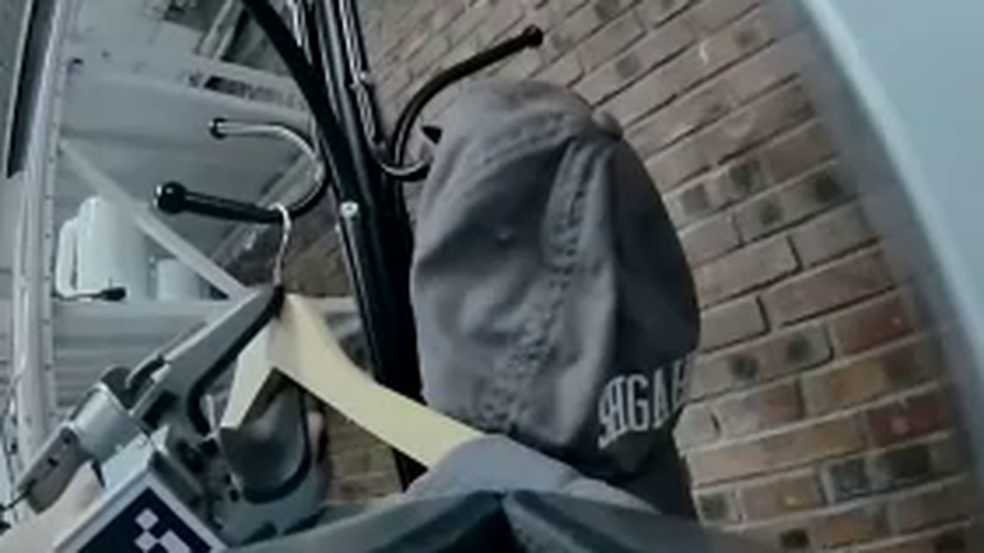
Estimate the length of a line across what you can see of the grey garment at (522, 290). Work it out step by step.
Actual size ≈ 12.7 cm
Edges: (410, 286), (697, 298)
Size in pixels = √((697 − 410)² + (298 − 286)²) = 287 px
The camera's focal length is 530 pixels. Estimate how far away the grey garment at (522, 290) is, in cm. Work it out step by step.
Distance = focal length × actual size / size in pixels = 530 × 12.7 / 287 = 23.5 cm
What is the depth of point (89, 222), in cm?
86.1
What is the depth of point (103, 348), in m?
0.806
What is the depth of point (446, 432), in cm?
21.5
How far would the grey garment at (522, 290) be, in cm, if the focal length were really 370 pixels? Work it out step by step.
Distance = focal length × actual size / size in pixels = 370 × 12.7 / 287 = 16.4 cm
